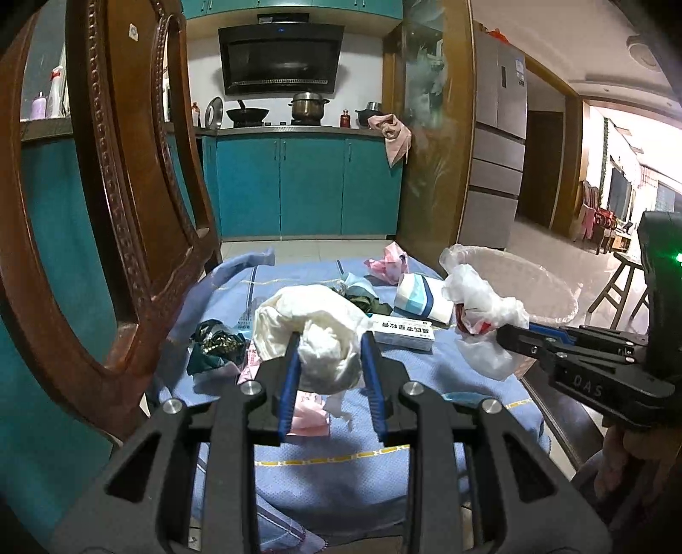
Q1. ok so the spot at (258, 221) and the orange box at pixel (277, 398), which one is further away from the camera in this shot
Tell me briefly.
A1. The camera can't see the orange box from here.

Q2. Less than 5.4 in from the camera: is that where the blue tablecloth at pixel (333, 443) is? Return a boolean.
A2. false

Q3. Point to a crumpled white paper wad, then give the depth in inches.
A3. (313, 337), 4.5 in

Q4. Compute the norm of the vector from the flat white box at pixel (403, 335) to the spot at (536, 382). I need it in inches. Tell me briefly.
A4. roughly 33.4 in

